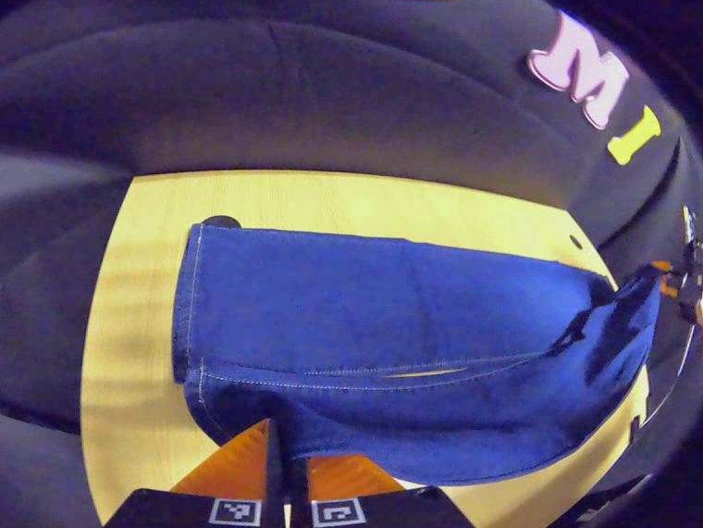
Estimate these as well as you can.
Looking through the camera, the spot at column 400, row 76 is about 23.1 cm away.
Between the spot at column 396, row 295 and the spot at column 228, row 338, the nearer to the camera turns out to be the spot at column 228, row 338.
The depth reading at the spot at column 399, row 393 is 21.0 cm.
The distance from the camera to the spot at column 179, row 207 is 26.6 cm.
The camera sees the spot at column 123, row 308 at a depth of 19.0 cm.
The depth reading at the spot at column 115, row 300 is 19.0 cm.
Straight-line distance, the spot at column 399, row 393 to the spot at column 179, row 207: 28.8 cm.
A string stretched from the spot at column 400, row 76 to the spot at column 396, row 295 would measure 24.0 cm.
